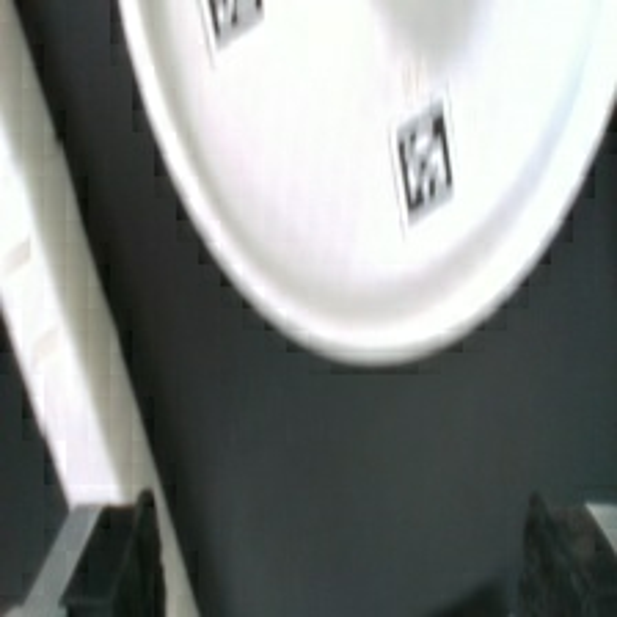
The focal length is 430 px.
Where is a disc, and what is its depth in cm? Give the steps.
Pixel: (375, 177)
Edge pixels: (177, 181), (579, 181)
Size in pixels = 579 - 177 = 402 px
True size ≈ 16.0 cm
Distance from the camera = focal length · true size / size in pixels = 430 · 16.0 / 402 = 17.1 cm
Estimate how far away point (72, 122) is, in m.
0.176
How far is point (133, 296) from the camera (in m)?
0.188
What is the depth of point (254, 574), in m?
0.214
